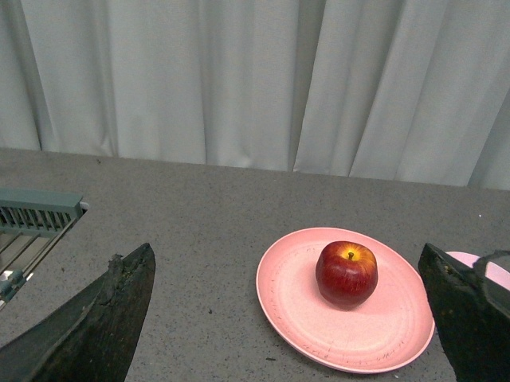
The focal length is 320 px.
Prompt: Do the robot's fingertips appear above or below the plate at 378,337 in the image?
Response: Above

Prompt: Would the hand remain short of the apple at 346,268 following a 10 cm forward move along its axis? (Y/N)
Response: Y

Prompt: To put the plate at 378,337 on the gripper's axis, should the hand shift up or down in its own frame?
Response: Down

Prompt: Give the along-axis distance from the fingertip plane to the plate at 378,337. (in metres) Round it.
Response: Approx. 0.17 m

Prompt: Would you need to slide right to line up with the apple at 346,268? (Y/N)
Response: Y

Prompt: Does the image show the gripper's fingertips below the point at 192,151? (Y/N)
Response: Y

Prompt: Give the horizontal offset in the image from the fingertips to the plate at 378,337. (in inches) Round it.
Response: Right: 6 in

